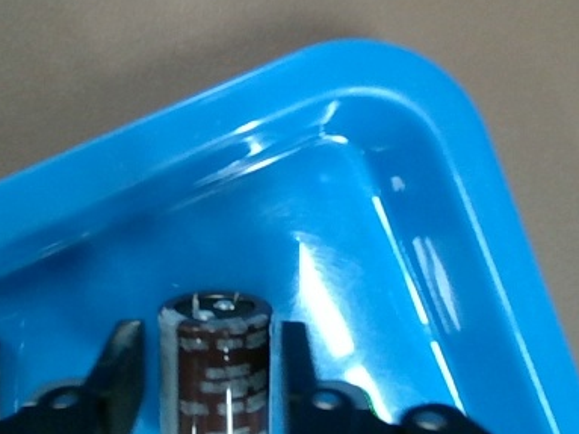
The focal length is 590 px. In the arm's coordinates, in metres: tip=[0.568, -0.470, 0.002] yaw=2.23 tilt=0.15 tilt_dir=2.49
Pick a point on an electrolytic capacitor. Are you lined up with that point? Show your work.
Electrolytic capacitor: at (215, 416)
Spot straight below the gripper: (209, 377)
Error right in the picture ~ -0.001 m
Error up in the picture ~ 0.003 m
Picture right, in the arm's axes = (cos(yaw), sin(yaw)) = (cos(2.23), sin(2.23)) = (-0.612, 0.790)
Picture up, in the arm's axes = (-sin(yaw), cos(yaw)) = (-0.790, -0.612)
Move = error right * picture right + error up * picture up = -0.001 * (-0.612, 0.790) + 0.003 * (-0.790, -0.612) = (-0.002, -0.003) m
Goal = tip + move = (0.568, -0.470) + (-0.002, -0.003) = (0.566, -0.473) m
Distance to move = sqrt((-0.002)**2 + (-0.003)**2) = 0.004 m
Lined up (within 0.02 m)? 0.004 < 0.02, so yes
